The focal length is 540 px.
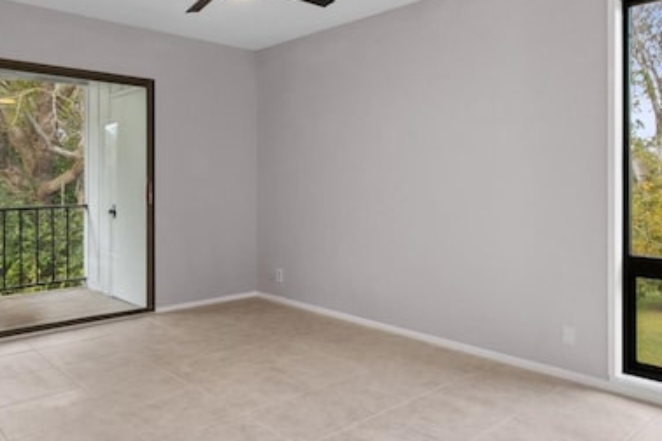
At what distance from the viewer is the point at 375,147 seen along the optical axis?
15.2ft

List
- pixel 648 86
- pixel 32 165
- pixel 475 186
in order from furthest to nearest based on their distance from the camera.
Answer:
pixel 32 165
pixel 475 186
pixel 648 86

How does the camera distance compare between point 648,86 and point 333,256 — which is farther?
point 333,256

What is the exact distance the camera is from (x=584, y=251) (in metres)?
3.36

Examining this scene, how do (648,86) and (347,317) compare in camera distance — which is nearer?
(648,86)

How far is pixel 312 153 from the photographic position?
207 inches

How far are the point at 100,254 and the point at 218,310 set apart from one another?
1509 mm

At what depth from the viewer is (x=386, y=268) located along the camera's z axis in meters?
4.61

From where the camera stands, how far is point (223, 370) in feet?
12.0

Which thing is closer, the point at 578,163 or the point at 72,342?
the point at 578,163

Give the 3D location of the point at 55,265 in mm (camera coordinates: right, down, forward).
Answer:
(-2893, 458, 5676)

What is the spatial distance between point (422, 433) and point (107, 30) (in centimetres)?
418

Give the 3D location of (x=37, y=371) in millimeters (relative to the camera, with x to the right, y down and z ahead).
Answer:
(-1931, 989, 3612)

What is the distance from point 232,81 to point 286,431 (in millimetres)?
3898

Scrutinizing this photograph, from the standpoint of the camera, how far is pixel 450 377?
3.53m

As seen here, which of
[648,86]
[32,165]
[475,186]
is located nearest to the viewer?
[648,86]

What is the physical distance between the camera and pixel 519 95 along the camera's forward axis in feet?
11.8

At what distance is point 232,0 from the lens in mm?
4163

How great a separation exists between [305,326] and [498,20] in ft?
9.50

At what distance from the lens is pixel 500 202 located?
3.77 metres

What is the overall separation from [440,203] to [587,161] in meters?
1.14

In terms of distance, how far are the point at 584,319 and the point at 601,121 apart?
1.21m

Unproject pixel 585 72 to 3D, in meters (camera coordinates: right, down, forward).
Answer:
(1.56, -0.91, 3.28)
